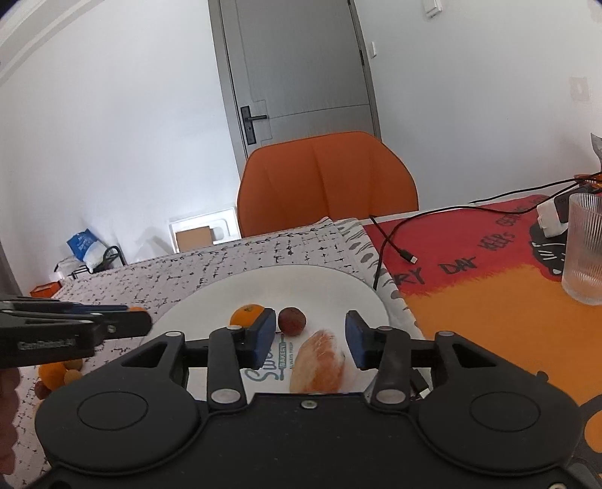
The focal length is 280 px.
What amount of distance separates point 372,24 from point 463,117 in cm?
90.1

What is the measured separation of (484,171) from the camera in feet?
2.433

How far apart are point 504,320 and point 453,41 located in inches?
35.50

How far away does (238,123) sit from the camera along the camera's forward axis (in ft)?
4.871

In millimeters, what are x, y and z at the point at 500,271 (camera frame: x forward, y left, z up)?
(276, -226, -27)

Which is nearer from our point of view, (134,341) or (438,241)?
(134,341)

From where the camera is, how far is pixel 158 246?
1610 mm

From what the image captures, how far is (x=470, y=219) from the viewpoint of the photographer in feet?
1.394

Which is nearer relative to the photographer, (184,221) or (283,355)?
(283,355)

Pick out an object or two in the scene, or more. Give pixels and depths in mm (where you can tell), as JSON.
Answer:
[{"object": "orange", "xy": [245, 315], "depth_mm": 225}, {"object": "plate", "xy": [301, 285], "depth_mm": 272}, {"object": "brown fruit", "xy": [291, 320], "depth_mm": 232}, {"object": "wrapped segment", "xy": [320, 363], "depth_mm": 179}, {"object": "ribbed glass", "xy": [585, 248]}, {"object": "black cable", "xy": [389, 240]}]

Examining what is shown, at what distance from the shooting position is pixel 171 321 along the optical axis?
0.238 metres

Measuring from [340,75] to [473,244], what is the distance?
149.8 centimetres

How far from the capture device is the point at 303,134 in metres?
1.554

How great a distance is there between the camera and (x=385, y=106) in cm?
138.5

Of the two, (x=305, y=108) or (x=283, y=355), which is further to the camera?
(x=305, y=108)

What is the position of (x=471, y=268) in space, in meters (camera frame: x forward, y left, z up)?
(0.296, -0.194, -0.024)

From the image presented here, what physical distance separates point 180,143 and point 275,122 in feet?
1.962

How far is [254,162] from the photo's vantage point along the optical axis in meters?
0.703
